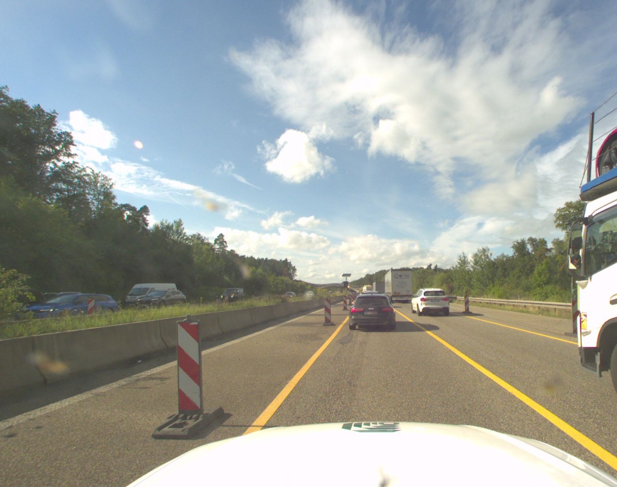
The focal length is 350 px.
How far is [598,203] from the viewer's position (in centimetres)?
430

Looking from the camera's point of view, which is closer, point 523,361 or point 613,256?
point 613,256

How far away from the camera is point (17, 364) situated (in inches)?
249

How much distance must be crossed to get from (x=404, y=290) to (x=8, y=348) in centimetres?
3804

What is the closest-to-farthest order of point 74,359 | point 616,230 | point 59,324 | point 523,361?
point 616,230, point 523,361, point 74,359, point 59,324

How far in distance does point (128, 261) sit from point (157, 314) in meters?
34.6

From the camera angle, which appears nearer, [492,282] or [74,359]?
[74,359]

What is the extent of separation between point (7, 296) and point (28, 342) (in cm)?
139

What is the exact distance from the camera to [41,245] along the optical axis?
116ft

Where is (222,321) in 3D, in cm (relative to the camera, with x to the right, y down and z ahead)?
(-313, 300, 1387)

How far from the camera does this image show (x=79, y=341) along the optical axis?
24.8 feet

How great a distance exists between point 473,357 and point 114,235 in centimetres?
4419

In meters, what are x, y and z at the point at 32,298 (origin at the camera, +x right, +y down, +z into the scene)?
(-5.75, 1.24, 8.50)

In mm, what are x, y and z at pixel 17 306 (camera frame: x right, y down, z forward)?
(-5515, 1275, 7768)

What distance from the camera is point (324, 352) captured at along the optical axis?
8.51 metres

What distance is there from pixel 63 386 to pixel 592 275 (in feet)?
28.1

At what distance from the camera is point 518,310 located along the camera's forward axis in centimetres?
2103

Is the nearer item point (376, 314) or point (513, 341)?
point (513, 341)

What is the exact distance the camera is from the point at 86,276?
3705cm

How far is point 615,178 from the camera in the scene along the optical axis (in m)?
3.90

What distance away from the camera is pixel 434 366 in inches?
256

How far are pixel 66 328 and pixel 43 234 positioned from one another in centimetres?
3006

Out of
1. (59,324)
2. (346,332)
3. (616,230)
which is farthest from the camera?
(346,332)
